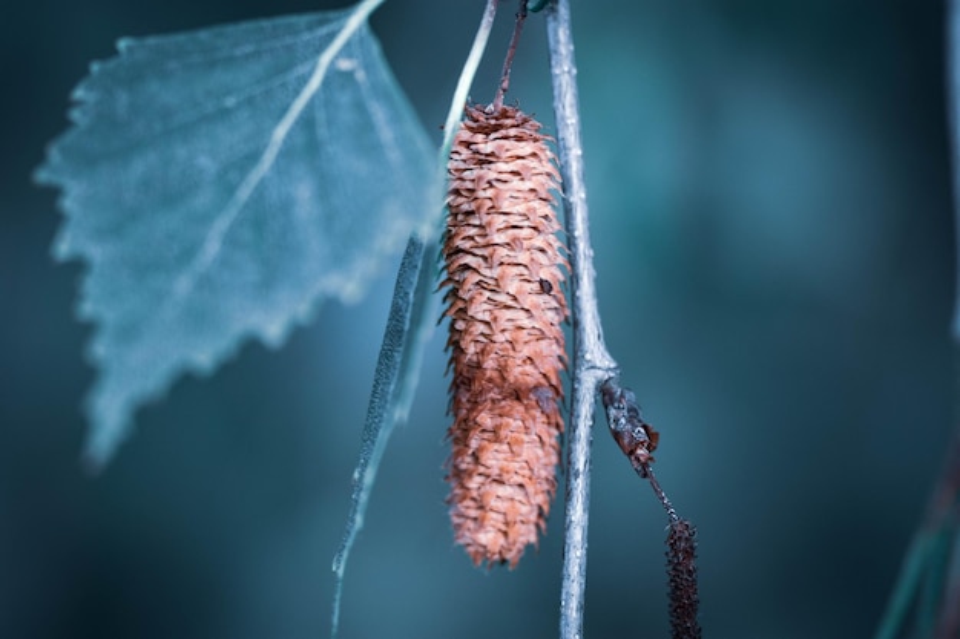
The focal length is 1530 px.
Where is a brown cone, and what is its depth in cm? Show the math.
Position in the image: (503, 331)
Edge pixels: (503, 111), (503, 561)
Size in pixels = 561 - 111 = 450 px
Real size ≈ 3.1 cm
Depth = focal length * real size / size in pixels = 1530 * 3.1 / 450 = 10.5 cm
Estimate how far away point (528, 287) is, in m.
0.10
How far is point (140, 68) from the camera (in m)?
0.09
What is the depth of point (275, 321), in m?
0.08
